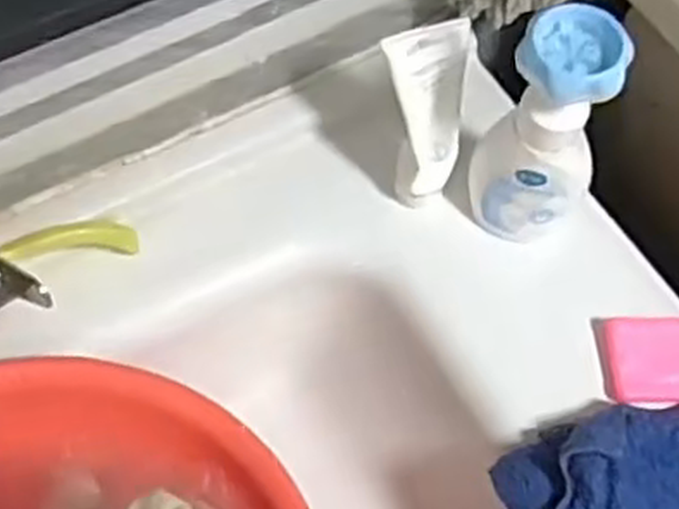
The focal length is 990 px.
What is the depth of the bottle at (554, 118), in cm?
71.0
